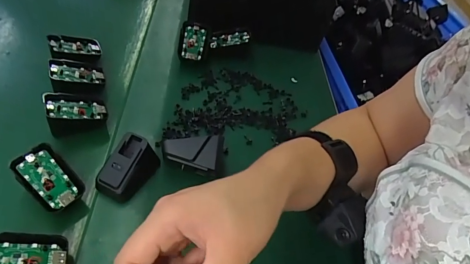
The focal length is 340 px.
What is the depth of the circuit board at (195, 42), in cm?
53.2
